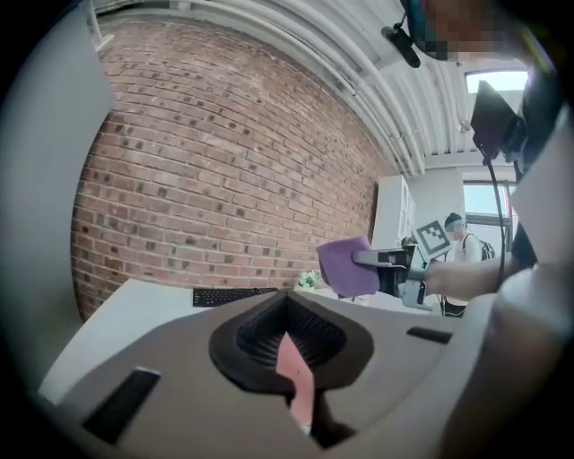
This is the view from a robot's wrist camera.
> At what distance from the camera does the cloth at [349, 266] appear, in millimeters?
271 millimeters.
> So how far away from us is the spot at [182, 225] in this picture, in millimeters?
503 millimeters.
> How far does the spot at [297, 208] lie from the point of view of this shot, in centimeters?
81.5 centimeters.
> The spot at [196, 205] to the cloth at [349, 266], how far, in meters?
0.614 meters.
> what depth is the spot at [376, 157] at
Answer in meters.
1.413 meters.
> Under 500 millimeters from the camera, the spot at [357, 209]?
No.
